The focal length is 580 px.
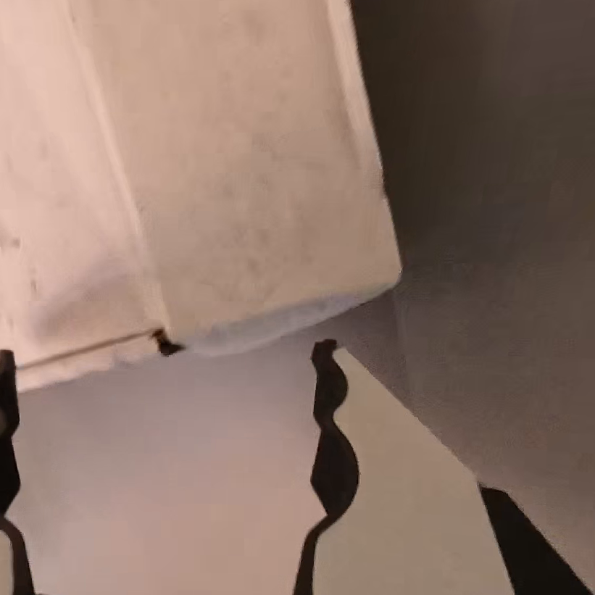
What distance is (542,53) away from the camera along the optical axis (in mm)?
149

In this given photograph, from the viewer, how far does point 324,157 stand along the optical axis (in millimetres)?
126

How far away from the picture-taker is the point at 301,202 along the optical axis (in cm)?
12.6

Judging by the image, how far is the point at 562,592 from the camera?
0.251 ft

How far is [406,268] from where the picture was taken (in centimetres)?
16.5

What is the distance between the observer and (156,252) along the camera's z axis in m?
0.13

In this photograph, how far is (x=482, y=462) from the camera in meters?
0.17
